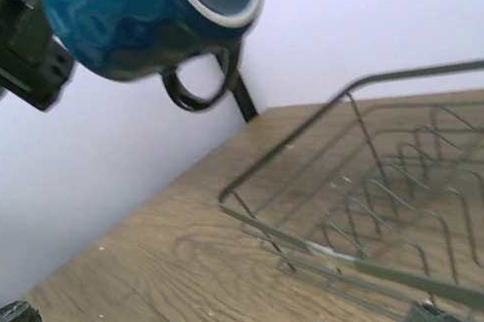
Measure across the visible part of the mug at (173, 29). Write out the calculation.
Actual size ≈ 10.1 cm
Endpoints: (53, 29), (246, 29)
Size in the image = 246 − 53 = 193 px
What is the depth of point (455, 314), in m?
0.285
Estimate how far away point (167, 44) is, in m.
0.184
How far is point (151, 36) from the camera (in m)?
0.180
